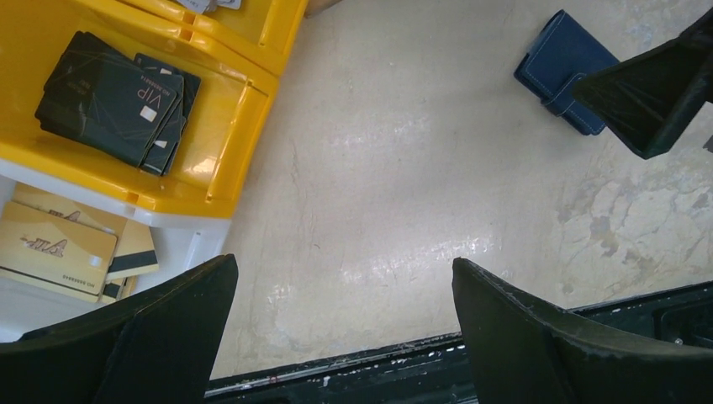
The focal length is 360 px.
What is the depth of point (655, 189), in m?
0.393
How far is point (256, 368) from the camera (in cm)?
35.2
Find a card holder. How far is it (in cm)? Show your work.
Location: (567, 55)
Edges: (546, 107), (602, 46)
Apparent size = sqrt((602 - 546)^2 + (107 - 46)^2) = 83 px
True size: about 7.9 cm
Distance = focal length * true size / apparent size = 360 * 7.9 / 83 = 34.3 cm
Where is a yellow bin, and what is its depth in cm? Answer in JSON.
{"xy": [197, 191], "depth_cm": 29.4}
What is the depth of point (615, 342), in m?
0.072
